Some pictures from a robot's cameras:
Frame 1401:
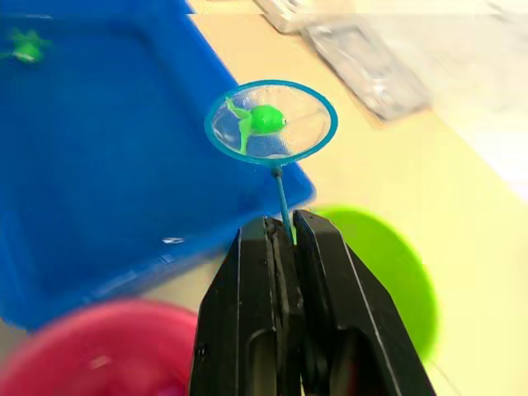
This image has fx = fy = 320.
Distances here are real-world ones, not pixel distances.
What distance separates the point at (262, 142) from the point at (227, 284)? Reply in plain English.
Straight-line distance, the point at (262, 142) to the point at (227, 284): 4.9 in.
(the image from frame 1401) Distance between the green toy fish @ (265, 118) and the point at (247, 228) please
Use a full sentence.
The estimated distance from the point at (247, 228) to the green toy fish @ (265, 118) is 4.6 in.
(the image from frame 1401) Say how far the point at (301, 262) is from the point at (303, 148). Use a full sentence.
Measured in 3D, the distance from the point at (301, 262) to the point at (303, 148) is 4.2 in.
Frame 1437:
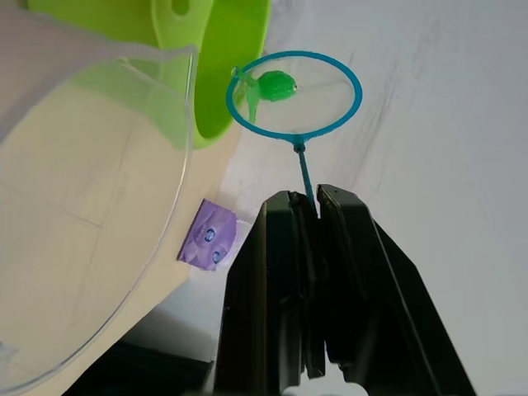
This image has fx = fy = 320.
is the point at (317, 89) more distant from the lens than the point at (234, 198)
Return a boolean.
False
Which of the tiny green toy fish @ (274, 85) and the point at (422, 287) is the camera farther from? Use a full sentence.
Of the tiny green toy fish @ (274, 85) and the point at (422, 287), the one sitting further away is the tiny green toy fish @ (274, 85).
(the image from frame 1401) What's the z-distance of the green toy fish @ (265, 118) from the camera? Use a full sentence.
The depth at the green toy fish @ (265, 118) is 7.2 in.
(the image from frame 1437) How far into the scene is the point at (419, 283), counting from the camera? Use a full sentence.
Looking through the camera, the point at (419, 283) is about 2.5 in away.
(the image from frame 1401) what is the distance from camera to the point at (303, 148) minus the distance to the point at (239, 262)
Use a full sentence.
Relative to the camera, the point at (303, 148) is deeper than the point at (239, 262) by 4.1 in.
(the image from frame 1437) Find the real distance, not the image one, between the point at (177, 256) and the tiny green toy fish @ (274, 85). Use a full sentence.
In the real scene, the point at (177, 256) and the tiny green toy fish @ (274, 85) are separated by 19.2 in, point to point.
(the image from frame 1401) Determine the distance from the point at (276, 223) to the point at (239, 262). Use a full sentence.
The distance of the point at (276, 223) from the point at (239, 262) is about 0.8 in.
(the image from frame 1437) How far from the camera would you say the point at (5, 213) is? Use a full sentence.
The distance between the camera and the point at (5, 213) comes out to 6.3 in.
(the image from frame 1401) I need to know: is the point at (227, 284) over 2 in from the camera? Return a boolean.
True
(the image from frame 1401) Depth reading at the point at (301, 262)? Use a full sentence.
The distance between the lens and the point at (301, 262) is 2.9 in.
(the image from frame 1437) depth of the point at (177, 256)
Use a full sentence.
The distance from the camera to the point at (177, 256) is 23.8 in.
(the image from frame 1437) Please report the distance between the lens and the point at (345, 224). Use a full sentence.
The point at (345, 224) lies at roughly 2.7 in from the camera.
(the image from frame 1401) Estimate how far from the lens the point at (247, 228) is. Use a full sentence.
The depth at the point at (247, 228) is 3.1 in.
